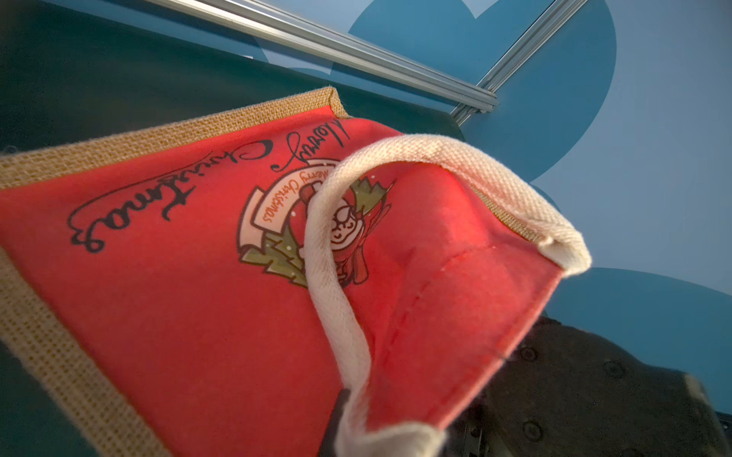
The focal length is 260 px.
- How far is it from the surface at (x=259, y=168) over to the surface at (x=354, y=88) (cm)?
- around 38.6 cm
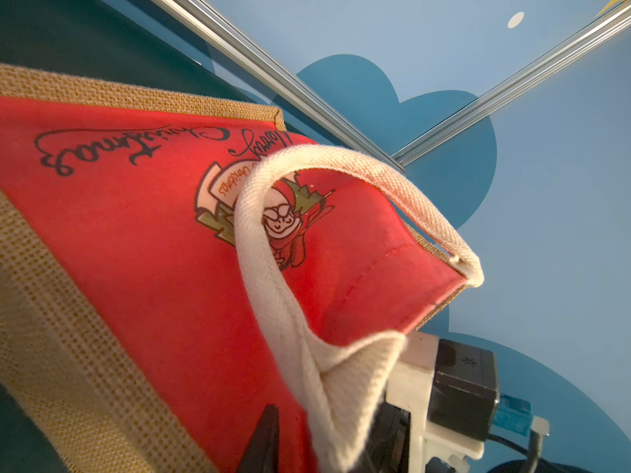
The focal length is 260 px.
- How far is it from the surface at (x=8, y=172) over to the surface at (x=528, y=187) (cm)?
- around 74.9 cm
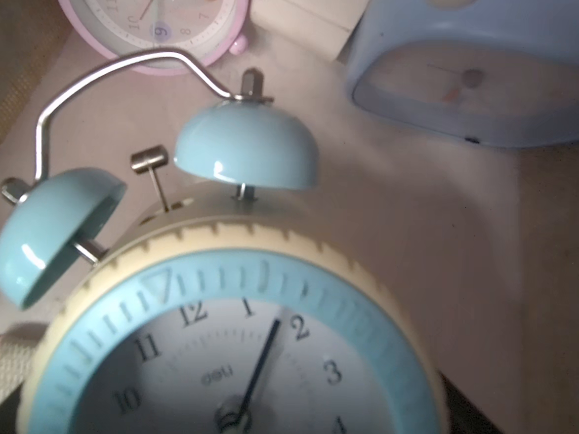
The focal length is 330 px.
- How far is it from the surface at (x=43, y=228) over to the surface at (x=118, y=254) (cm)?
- around 3.2 cm
